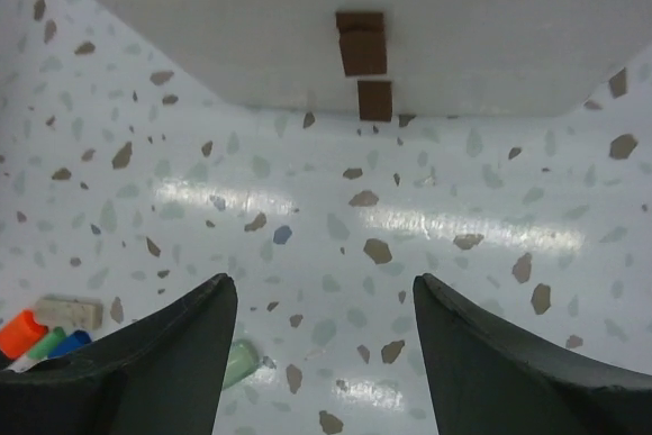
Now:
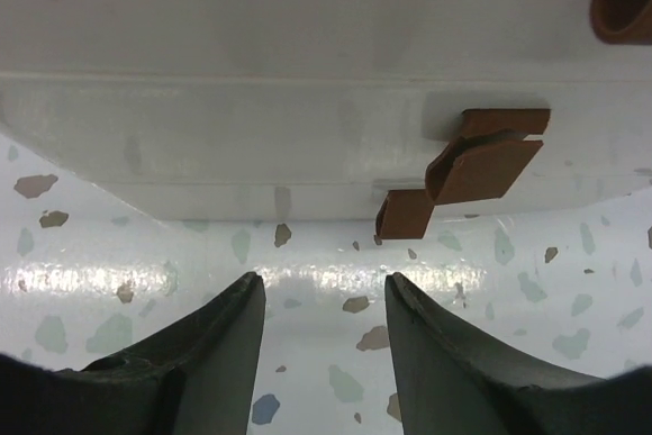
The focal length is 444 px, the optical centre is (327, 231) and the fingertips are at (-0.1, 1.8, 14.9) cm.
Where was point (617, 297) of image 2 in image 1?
[569, 193]
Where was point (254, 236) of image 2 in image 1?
[290, 120]
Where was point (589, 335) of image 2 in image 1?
[535, 219]
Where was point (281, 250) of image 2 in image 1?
[306, 131]
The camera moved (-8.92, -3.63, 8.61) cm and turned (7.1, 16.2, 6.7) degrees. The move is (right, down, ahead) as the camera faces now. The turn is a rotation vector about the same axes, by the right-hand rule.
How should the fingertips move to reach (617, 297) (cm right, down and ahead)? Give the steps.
Match in image 1: (569, 193)
Lens distortion: small
Corrected for the turn = (569, 193) rotated by (-7.1, -16.2, -6.7) degrees = (422, 231)
Parallax in x = 422 - 617 = -195 px
Pixels from centre = 422 - 327 = 95 px
Depth = (focal length * move right - pixels from centre * move ahead) / parallax = (444 * (-8.92) - 95 * 8.61) / (-195) = (-3960.48 - 817.95) / (-195) = -4778.43 / (-195) = 24.5 cm
Right of the camera ~ 16.3 cm
Down from the camera ~ 3.7 cm
From the fingertips = (right, down, depth) - fingertips = (16.3, 3.7, 24.5) - (-0.1, 1.8, 14.9) = (16.4, 1.9, 9.6) cm
Between the fingers? no
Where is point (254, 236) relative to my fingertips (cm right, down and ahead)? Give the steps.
Match in image 1: (290, 120)
Lens distortion: small
Corrected for the turn = (290, 120) rotated by (-7.1, -16.2, -6.7) degrees = (149, 184)
Parallax in x = 149 - 254 = -105 px
Pixels from centre = 149 - 327 = -178 px
Depth = (focal length * move right - pixels from centre * move ahead) / parallax = (444 * (-8.92) - (-178) * 8.61) / (-105) = (-3960.48 - (-1532.58)) / (-105) = -2427.9 / (-105) = 23.1 cm
Right of the camera = (x - centre x) * depth / focal length = (254 - 327) * 23.1 / 444 = -3.8 cm
Down from the camera = (y - centre y) * depth / focal length = (236 - 231) * 23.1 / 444 = 0.3 cm
From the fingertips = (right, down, depth) - fingertips = (-3.8, 0.3, 23.1) - (-0.1, 1.8, 14.9) = (-3.7, -1.5, 8.2) cm
Between the fingers? no
